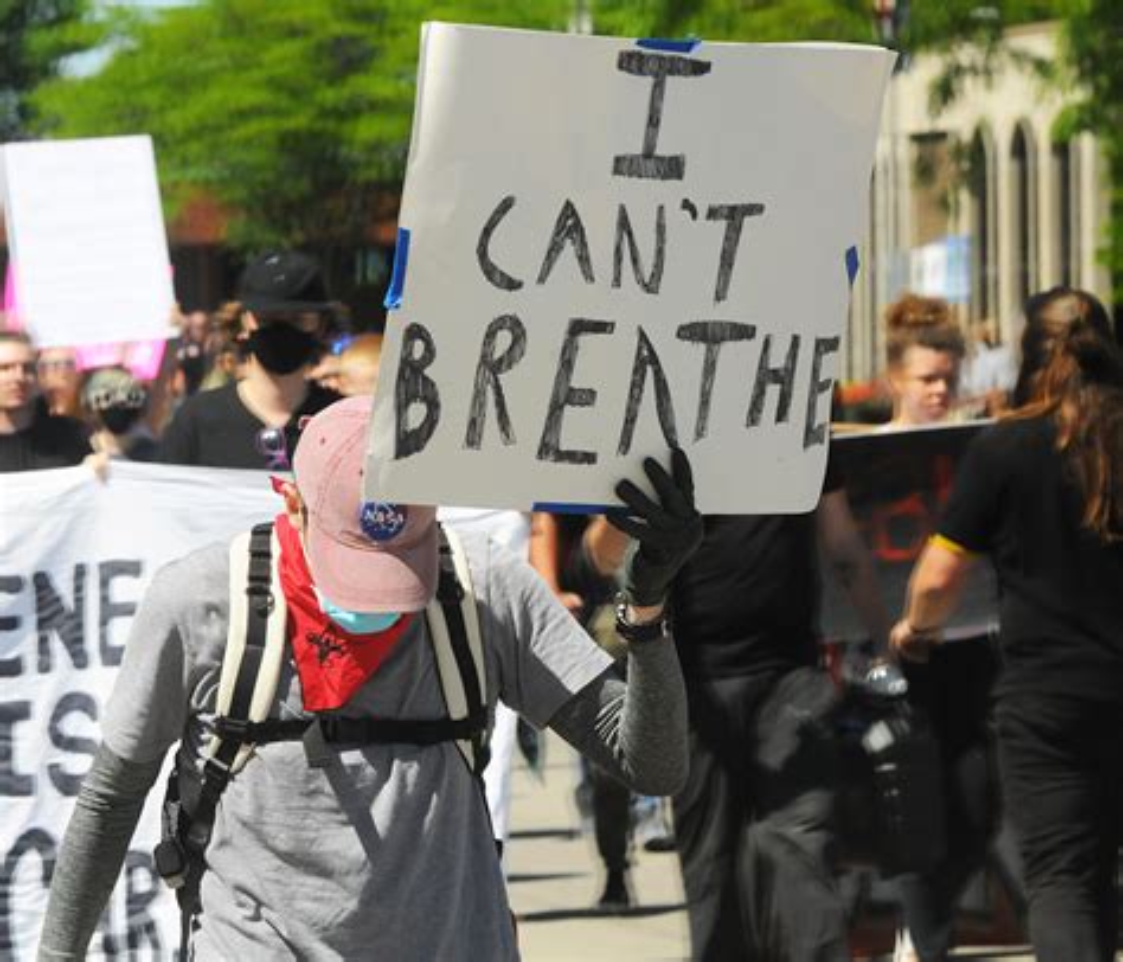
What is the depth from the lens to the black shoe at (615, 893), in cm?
1707.8
